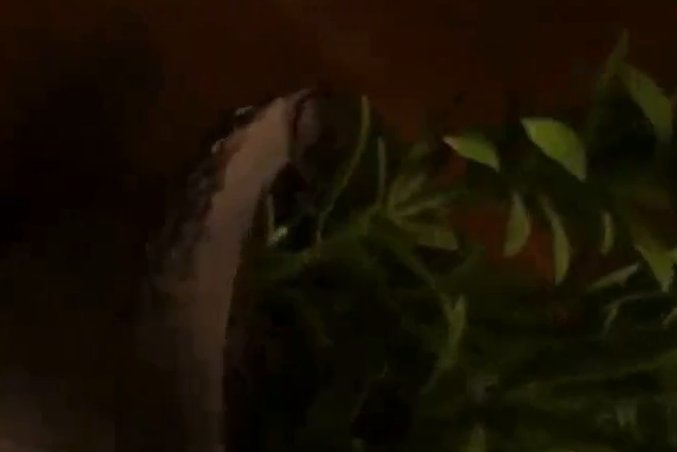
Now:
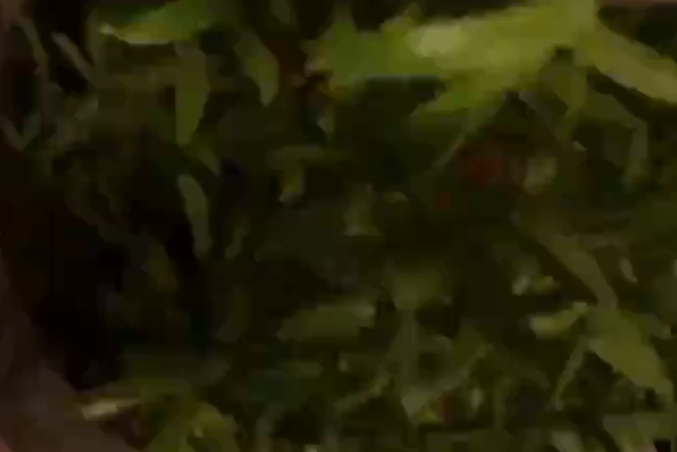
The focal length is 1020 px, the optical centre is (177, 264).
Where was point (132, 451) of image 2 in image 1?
out of view
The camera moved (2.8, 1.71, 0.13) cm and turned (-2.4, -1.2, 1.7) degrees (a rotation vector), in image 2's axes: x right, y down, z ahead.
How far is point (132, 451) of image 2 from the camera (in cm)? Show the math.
Same point in image 1: out of view, so can't triangulate
Depth by eye ~ 13.8 cm
